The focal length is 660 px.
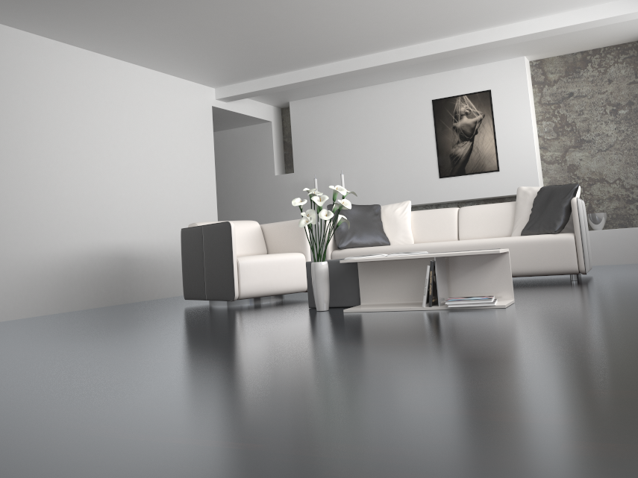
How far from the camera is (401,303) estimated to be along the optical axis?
420cm

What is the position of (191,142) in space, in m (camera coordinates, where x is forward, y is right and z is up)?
(7.65, -1.50, 1.13)

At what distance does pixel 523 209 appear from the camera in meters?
5.87

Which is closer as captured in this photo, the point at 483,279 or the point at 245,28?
the point at 483,279

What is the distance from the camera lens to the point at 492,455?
4.01 ft

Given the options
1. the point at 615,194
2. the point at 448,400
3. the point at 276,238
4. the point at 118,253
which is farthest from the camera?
the point at 615,194

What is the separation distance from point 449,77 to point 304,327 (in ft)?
18.1

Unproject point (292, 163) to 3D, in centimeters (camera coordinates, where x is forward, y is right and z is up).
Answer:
(947, -39, 109)

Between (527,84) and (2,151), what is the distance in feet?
18.6

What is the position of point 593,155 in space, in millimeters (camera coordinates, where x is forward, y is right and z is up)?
(7564, 3190, 969)

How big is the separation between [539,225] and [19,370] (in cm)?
422

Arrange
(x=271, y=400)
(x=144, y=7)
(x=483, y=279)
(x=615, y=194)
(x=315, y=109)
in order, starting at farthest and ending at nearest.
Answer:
(x=315, y=109)
(x=615, y=194)
(x=144, y=7)
(x=483, y=279)
(x=271, y=400)

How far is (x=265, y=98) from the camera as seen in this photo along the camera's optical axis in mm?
8859

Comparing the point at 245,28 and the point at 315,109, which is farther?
the point at 315,109

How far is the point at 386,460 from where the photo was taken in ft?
4.06

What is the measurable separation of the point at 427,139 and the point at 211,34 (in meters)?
3.27

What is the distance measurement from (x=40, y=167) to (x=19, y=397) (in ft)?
13.6

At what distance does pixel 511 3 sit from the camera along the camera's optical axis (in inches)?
229

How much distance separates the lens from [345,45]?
6739 millimetres

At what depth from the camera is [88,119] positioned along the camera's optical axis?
6.28 m

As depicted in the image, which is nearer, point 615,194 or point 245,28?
point 245,28

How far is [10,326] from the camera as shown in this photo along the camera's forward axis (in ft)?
15.8

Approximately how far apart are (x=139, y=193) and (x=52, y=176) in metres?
1.11
